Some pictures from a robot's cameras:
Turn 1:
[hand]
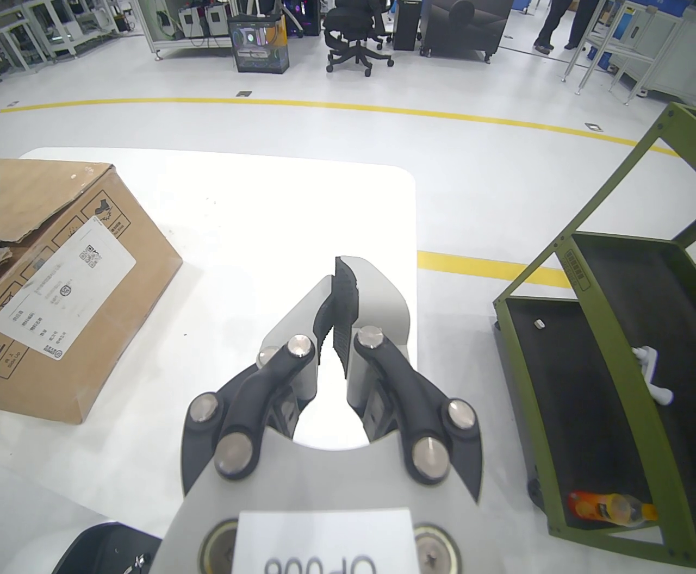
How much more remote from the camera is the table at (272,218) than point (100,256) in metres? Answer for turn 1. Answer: 0.18
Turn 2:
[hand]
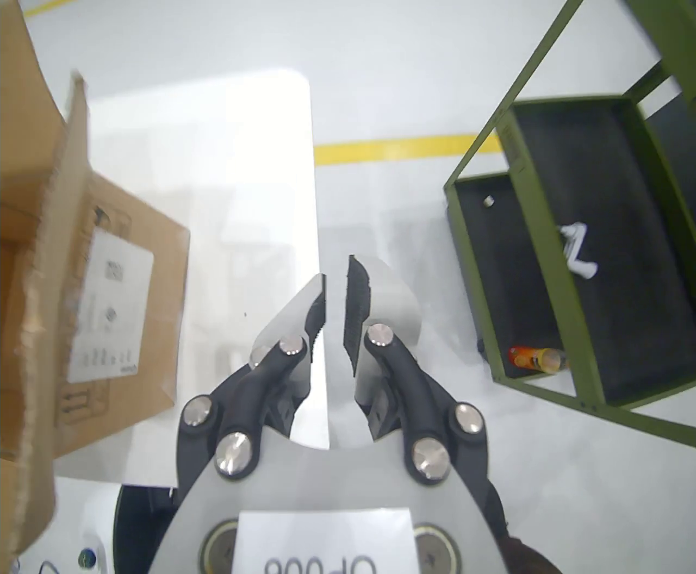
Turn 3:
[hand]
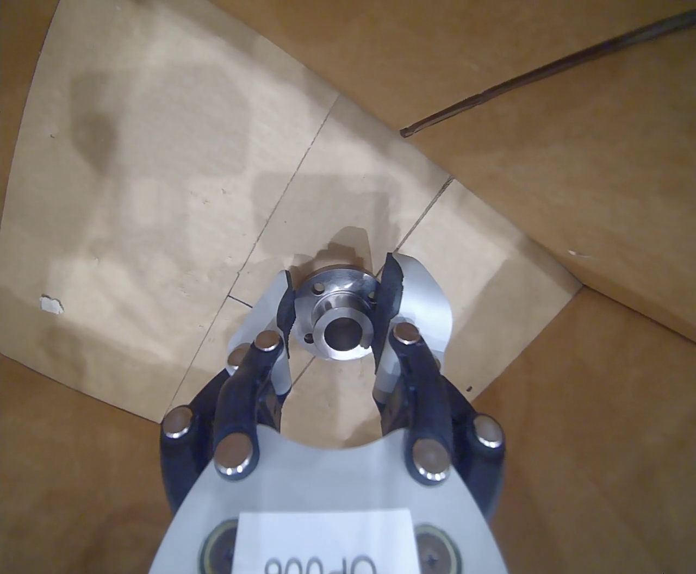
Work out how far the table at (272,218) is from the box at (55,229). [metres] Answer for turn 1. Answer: 0.28
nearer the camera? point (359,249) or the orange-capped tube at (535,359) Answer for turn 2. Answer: orange-capped tube at (535,359)
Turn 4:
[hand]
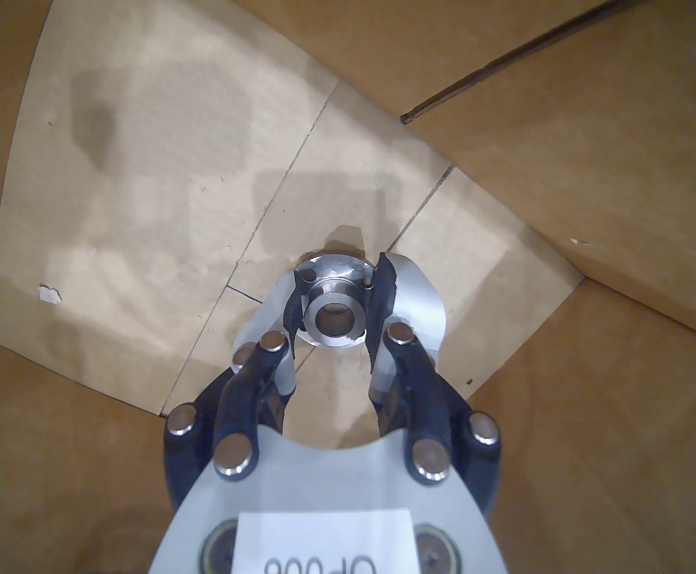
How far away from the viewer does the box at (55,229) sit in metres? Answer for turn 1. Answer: 0.22
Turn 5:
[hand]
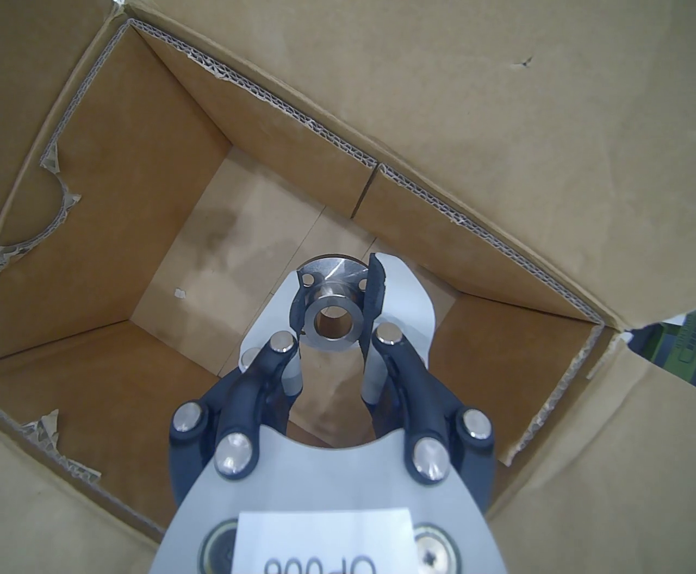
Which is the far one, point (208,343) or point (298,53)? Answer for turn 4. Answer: point (208,343)
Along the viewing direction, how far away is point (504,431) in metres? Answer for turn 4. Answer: 0.15
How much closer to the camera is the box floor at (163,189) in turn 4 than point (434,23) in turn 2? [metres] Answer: 1.08
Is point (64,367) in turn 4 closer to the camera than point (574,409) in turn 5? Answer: No
